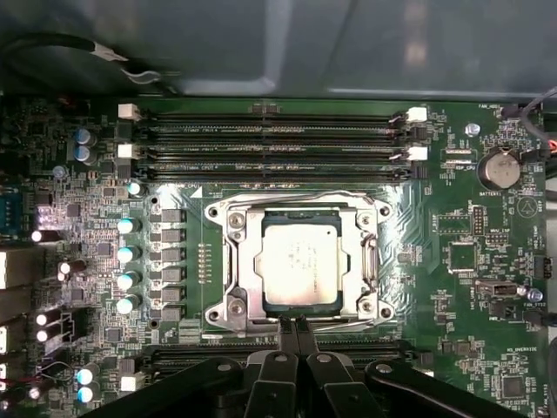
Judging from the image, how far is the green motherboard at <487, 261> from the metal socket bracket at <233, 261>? Best guess: 14.6 cm.
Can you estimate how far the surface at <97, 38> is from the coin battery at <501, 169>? It comes to 21.3 cm.
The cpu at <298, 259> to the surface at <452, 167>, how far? Straight line: 10.4 cm.
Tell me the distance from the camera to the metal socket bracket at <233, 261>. That's 18.6 cm.
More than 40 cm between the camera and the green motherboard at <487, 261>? no
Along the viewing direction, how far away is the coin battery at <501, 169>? 19.3 cm or so.
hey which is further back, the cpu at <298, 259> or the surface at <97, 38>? The cpu at <298, 259> is deeper.
